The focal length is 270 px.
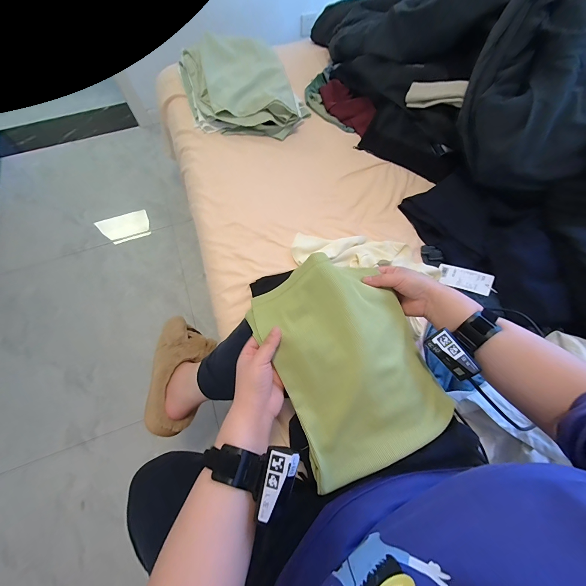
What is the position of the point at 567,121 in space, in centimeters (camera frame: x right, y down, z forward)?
(56.6, -35.3, 55.2)

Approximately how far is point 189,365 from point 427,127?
0.907 meters

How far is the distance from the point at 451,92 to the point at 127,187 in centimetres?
148.1

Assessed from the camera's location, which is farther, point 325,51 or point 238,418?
point 325,51

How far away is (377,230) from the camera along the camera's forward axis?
0.705 m

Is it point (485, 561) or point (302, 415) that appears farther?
point (302, 415)

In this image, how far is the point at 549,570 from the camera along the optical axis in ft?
0.549

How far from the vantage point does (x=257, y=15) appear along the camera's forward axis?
6.240ft

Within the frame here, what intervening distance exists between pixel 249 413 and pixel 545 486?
272 mm

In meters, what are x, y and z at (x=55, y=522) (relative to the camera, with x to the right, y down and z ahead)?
(-0.723, 0.700, 0.815)

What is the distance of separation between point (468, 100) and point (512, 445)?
0.725 metres

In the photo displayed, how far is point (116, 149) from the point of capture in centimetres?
152.9

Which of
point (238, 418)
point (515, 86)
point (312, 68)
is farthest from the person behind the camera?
point (312, 68)

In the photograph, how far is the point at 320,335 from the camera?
0.378 meters

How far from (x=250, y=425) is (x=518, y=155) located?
2.465ft

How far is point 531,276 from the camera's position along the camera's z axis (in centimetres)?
53.8

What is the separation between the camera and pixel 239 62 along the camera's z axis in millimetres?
838

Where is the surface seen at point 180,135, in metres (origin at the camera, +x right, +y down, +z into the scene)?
(-0.365, -0.511, 0.868)

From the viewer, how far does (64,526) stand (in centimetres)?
81.2

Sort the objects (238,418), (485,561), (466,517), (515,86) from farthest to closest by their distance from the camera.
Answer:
(515,86) > (238,418) > (466,517) > (485,561)

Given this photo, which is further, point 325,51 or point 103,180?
point 103,180

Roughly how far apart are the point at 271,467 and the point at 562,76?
86.5 cm

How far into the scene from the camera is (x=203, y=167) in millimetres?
784
